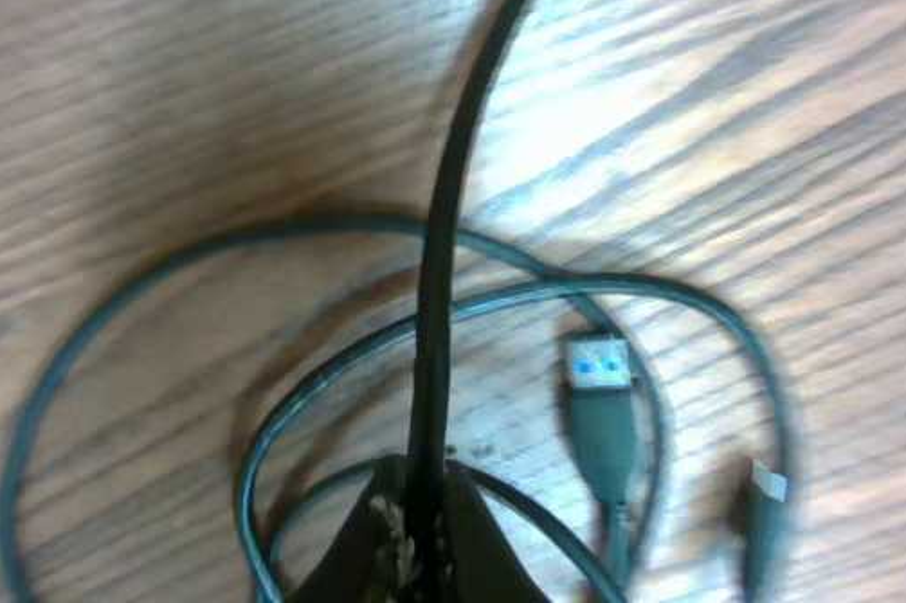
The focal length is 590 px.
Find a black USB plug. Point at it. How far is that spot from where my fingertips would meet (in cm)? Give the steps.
Where the fingertips would meet: at (424, 487), depth ≈ 9.5 cm
Black USB plug: at (602, 420), depth ≈ 13.5 cm
Ahead = object depth - fingertip depth = 13.5 - 9.5 = 4.0 cm
Right of the fingertips ≈ 4.1 cm
Down from the fingertips ≈ -0.1 cm
Straight-line distance = sqrt(ahead^2 + right^2 + down^2) = sqrt(4.0^2 + 4.1^2 + (-0.1)^2) = 5.7 cm
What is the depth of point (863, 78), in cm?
12.4
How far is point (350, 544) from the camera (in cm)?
6.4
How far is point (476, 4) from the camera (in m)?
0.117
